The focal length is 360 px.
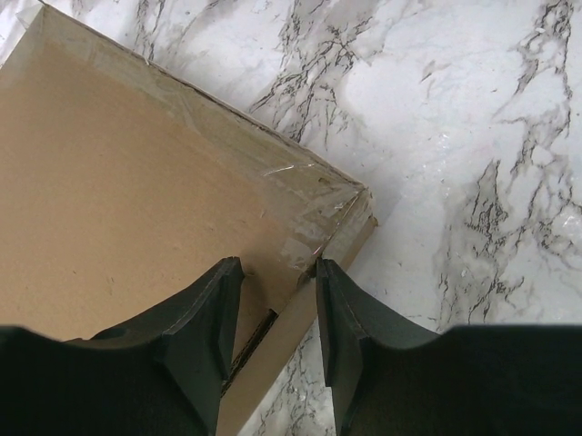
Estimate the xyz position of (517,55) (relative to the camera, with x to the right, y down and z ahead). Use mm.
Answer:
(125, -93, 197)

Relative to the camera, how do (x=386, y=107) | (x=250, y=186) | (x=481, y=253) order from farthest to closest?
(x=386, y=107) > (x=481, y=253) > (x=250, y=186)

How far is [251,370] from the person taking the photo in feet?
0.508

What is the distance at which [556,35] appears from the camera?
19.3 cm

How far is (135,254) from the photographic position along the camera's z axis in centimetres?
17.3

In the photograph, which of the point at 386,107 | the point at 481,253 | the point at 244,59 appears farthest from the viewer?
the point at 244,59

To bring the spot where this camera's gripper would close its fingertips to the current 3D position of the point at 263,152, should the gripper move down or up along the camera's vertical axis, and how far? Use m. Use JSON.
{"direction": "up", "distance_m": 0.051}

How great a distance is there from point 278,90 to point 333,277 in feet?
0.541

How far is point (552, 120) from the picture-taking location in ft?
0.607

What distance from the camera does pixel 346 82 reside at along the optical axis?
227 mm

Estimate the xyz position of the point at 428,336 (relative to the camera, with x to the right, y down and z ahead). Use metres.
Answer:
(0.027, 0.023, 0.071)

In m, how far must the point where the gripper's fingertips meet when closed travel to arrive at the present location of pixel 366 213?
0.051

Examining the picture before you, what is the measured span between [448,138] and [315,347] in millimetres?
140

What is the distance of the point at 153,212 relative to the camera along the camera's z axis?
0.175 m

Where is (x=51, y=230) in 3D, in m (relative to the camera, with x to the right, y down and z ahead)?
(-0.133, 0.004, 0.193)

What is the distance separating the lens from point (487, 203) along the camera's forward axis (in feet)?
0.614

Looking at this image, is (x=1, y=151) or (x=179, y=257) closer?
(x=179, y=257)

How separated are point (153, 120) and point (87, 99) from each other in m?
0.052

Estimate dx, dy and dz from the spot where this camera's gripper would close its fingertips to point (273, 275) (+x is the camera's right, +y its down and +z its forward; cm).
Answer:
(-0.2, 0.3, 0.0)

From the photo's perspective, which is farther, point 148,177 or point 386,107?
point 386,107

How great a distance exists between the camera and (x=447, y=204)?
0.193 metres

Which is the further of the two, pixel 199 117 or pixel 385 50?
pixel 385 50

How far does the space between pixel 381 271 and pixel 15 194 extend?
0.217 m

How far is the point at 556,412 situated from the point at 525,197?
184mm

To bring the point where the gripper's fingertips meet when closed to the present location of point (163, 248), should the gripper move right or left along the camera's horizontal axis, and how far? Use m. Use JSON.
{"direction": "left", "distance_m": 0.055}

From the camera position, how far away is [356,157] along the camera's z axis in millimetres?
215

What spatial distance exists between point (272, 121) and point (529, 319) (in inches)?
7.28
